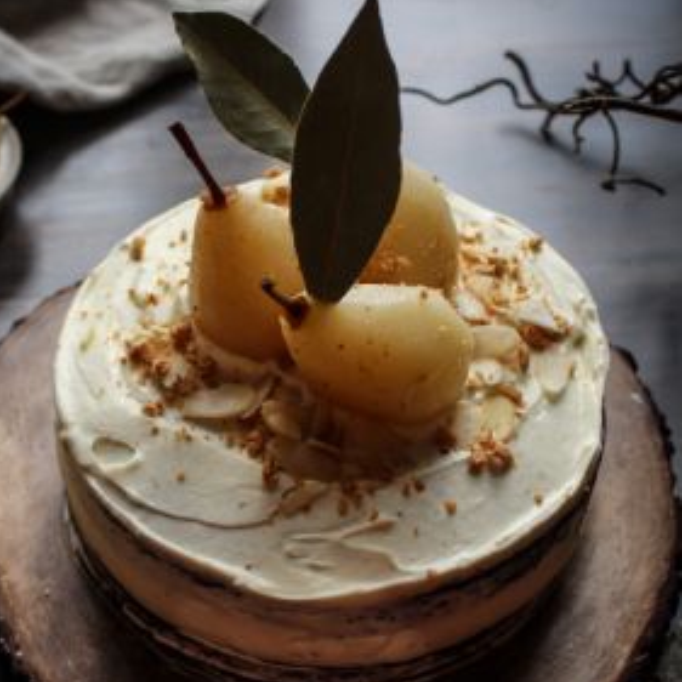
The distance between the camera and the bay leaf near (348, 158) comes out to 61.4 centimetres.
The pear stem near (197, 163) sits 61.8 centimetres from the camera.
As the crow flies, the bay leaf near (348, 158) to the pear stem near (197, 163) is 4.5 centimetres.
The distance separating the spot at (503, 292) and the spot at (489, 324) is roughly 2.3 centimetres.
